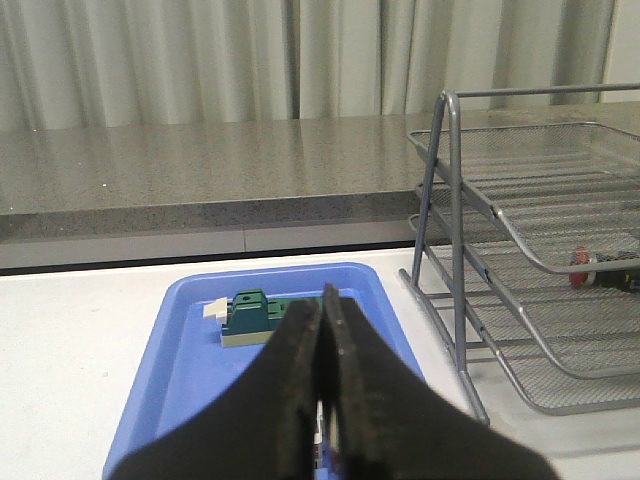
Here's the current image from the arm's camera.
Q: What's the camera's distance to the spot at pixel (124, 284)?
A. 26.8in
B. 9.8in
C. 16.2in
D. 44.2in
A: A
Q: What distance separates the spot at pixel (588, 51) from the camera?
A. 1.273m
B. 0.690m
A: A
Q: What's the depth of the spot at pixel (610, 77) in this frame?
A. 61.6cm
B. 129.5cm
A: B
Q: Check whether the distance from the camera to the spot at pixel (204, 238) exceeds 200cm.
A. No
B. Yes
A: A
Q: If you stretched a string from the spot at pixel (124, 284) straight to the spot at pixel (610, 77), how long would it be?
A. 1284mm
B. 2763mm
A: A
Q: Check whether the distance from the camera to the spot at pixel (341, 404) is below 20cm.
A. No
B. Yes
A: B
